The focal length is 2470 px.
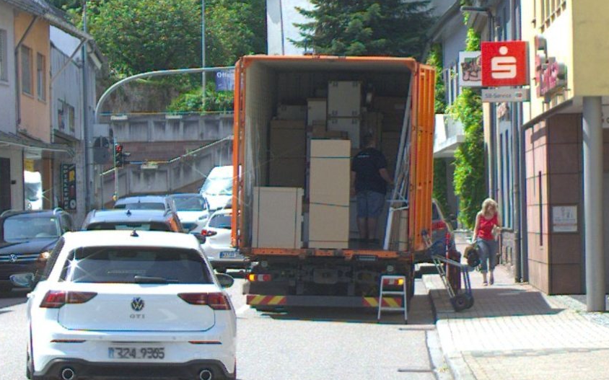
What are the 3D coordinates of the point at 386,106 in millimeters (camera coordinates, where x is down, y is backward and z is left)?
(-1407, -42106, -1385)

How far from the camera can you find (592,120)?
136ft

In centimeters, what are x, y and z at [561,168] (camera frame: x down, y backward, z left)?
(-36, -4245, -439)

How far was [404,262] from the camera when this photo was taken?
37.4 metres

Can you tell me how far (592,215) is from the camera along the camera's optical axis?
1632 inches

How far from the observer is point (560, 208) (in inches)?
1721

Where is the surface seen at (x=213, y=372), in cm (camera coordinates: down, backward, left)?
(147, -2002, 74)

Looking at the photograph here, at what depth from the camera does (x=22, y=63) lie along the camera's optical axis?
63.1 metres

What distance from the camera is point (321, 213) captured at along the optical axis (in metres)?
37.0

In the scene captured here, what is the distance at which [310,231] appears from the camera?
36.9 m

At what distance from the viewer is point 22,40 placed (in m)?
63.0

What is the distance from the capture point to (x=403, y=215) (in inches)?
1624
